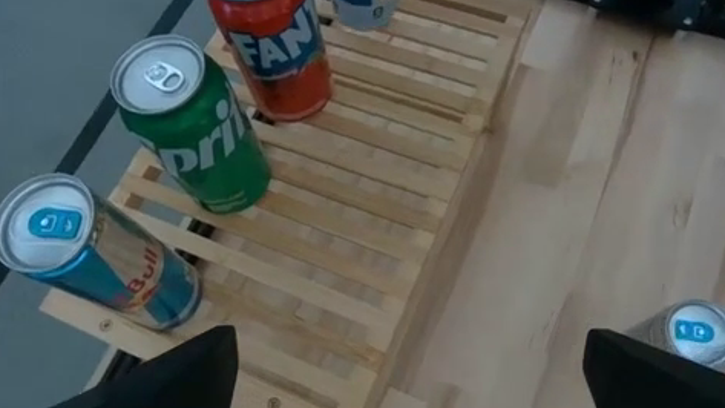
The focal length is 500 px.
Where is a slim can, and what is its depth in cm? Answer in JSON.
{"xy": [66, 240], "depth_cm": 23.4}
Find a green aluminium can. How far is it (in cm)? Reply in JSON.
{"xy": [183, 114], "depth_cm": 27.1}
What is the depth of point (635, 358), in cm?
9.2
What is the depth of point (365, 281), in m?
0.35
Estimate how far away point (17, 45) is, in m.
1.77
